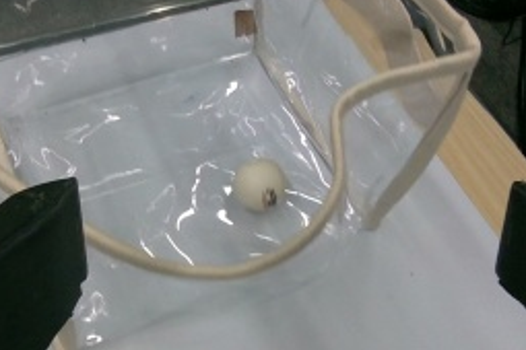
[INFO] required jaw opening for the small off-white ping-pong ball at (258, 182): 4 cm.
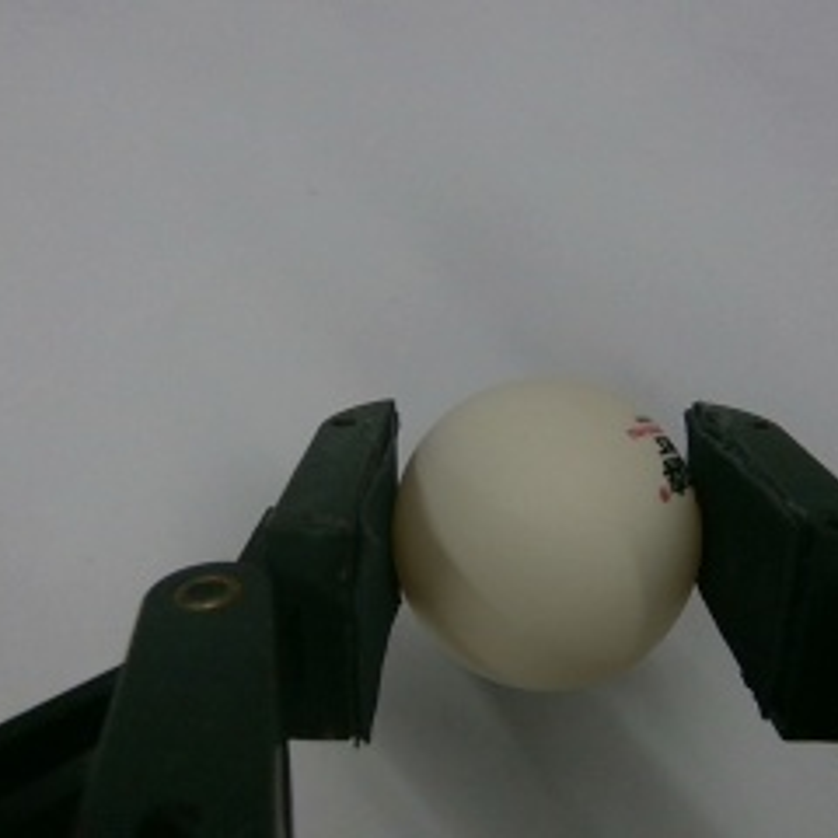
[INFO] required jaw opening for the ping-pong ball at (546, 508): 4 cm.
